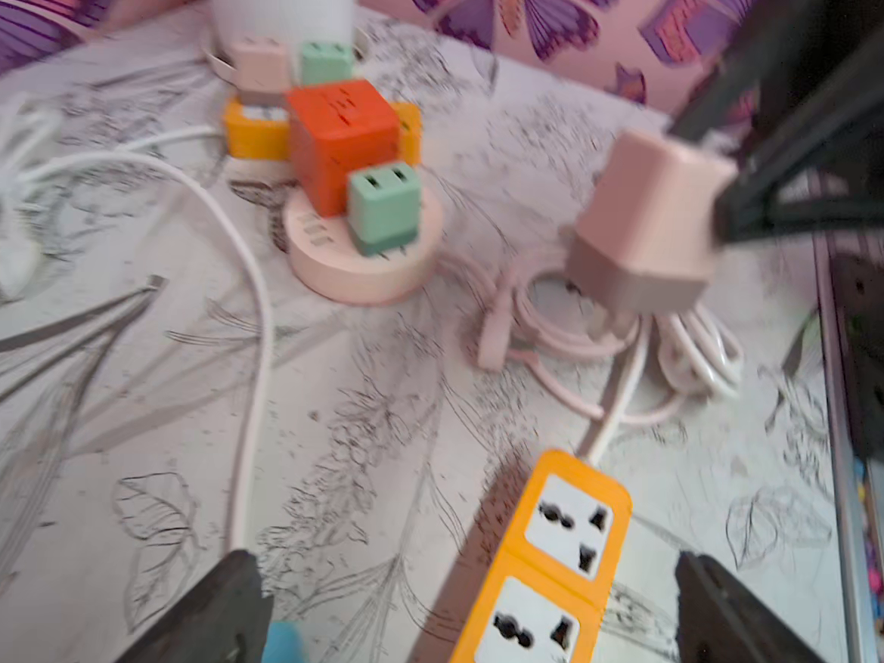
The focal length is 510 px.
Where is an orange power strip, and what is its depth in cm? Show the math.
Location: (544, 602)
Endpoints: (483, 584), (600, 633)
Size in the image = √((600 - 483)² + (633 - 584)²) = 127 px
Actual size ≈ 4.8 cm
Depth = focal length × actual size / size in the image = 510 × 4.8 / 127 = 19.3 cm
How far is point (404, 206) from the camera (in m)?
0.308
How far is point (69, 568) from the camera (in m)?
0.215
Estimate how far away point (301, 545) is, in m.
0.234
